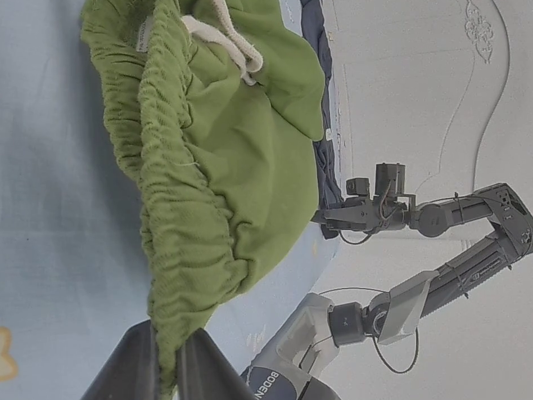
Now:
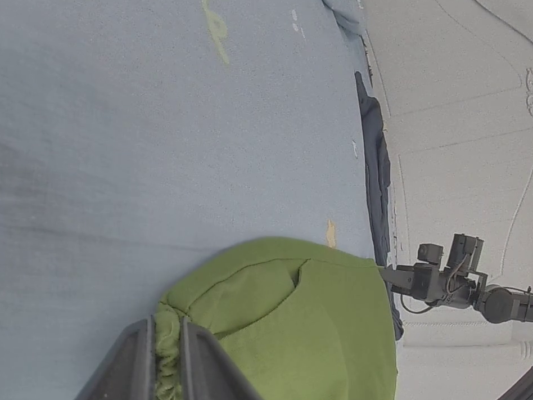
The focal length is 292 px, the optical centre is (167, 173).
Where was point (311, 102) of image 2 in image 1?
out of view
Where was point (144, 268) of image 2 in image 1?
out of view
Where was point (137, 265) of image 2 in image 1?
out of view
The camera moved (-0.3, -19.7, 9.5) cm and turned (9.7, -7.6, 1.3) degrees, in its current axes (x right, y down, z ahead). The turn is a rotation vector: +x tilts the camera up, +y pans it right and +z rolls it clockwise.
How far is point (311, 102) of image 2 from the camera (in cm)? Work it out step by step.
In image 1: out of view, so can't triangulate
Depth ≈ 28.5 cm
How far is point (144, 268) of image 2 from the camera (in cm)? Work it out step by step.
In image 1: out of view, so can't triangulate
Depth ≈ 10.5 cm
